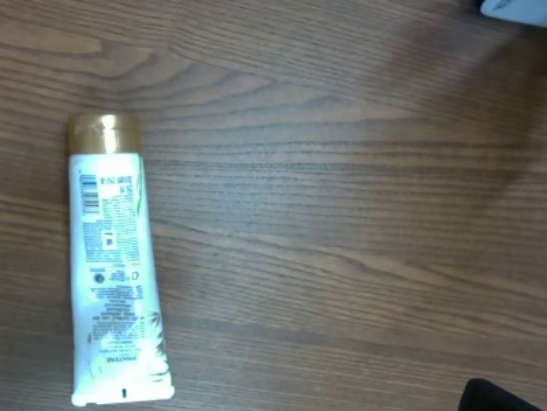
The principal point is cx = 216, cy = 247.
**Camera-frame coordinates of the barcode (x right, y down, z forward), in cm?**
-8.4, -4.4, 29.0

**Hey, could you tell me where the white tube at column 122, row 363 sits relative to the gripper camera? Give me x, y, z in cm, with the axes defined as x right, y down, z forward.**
-6.9, 8.5, 32.4

